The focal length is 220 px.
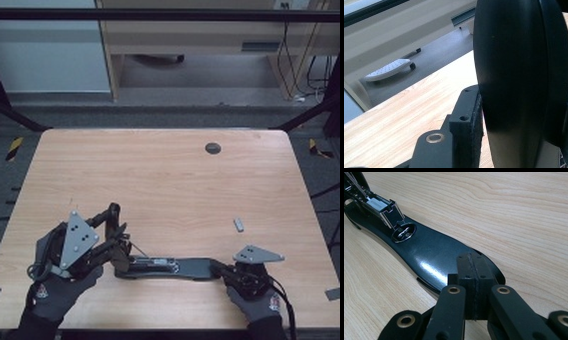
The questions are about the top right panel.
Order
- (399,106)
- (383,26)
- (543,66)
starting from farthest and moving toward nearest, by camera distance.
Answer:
(383,26)
(399,106)
(543,66)

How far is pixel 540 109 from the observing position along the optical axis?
0.068m

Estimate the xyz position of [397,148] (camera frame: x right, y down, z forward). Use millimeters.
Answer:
(-103, 117, 413)

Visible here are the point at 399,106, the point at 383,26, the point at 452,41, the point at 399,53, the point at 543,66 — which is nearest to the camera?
the point at 543,66

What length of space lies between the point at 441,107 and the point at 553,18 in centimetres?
41.0

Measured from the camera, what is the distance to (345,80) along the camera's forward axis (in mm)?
1435

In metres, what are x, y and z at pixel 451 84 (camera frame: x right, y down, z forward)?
(-0.008, 0.001, 0.516)

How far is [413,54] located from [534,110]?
2288mm

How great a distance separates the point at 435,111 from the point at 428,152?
397 mm

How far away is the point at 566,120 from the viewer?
0.247 feet

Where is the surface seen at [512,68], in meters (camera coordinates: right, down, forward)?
(0.019, -0.005, 0.070)

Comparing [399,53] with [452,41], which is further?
[452,41]

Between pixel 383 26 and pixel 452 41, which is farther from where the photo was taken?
pixel 452 41

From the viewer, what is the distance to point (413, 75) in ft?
6.383

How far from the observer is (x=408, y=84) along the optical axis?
1860 millimetres

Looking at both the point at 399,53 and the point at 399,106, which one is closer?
the point at 399,106

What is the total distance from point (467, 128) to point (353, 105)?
5.049 feet

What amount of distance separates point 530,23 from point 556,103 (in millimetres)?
28

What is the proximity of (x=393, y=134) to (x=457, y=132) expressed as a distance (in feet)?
1.318

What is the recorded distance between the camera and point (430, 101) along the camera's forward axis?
0.493 metres

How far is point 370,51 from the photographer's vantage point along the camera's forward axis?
1.444 metres

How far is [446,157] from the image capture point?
61 mm

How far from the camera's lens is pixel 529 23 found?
6.1 centimetres
